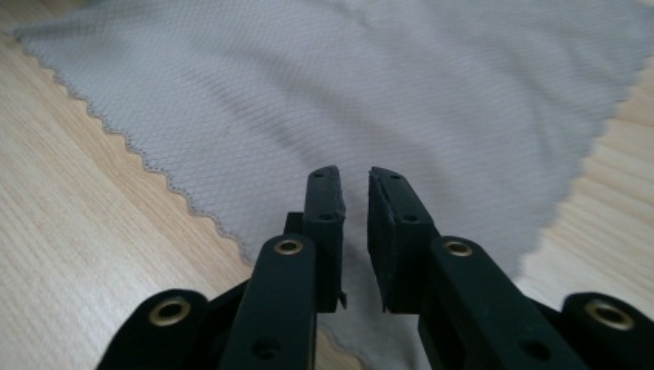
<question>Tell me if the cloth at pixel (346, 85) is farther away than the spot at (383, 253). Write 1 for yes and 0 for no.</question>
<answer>1</answer>
